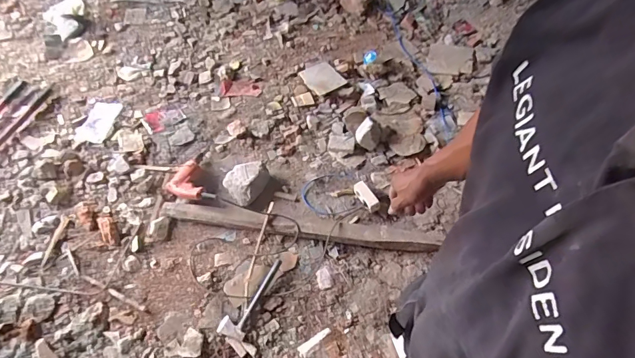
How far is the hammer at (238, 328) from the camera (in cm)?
133.9
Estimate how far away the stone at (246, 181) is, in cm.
154.1
